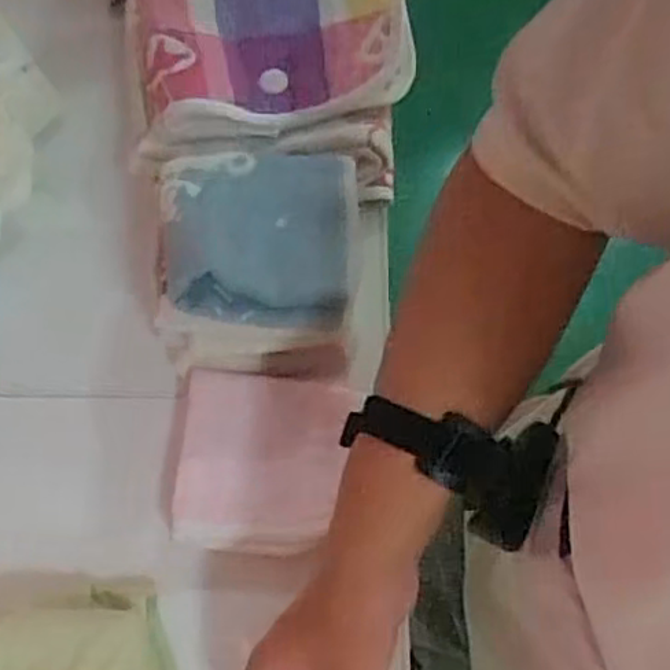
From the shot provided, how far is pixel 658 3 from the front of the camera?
1.106 feet

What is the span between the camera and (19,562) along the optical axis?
0.538 metres

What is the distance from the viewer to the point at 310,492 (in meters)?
0.545

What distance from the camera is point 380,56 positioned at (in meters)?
0.656

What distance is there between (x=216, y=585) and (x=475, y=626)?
0.188 metres

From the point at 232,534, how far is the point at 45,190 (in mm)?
314

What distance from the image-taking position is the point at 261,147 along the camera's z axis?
25.20 inches

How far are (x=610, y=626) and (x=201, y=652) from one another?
0.878ft

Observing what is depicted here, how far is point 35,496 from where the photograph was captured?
563mm

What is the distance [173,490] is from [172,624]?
89 mm

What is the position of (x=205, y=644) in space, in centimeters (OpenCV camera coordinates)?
(-8.5, 20.2, 51.5)

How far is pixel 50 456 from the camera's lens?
579 mm

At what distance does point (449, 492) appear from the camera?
43.2 centimetres

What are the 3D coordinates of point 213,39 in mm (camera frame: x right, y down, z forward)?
(-92, -214, 645)

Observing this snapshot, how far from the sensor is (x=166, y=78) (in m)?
0.632

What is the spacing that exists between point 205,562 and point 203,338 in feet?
0.491

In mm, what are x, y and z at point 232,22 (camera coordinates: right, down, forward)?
(-79, -230, 656)
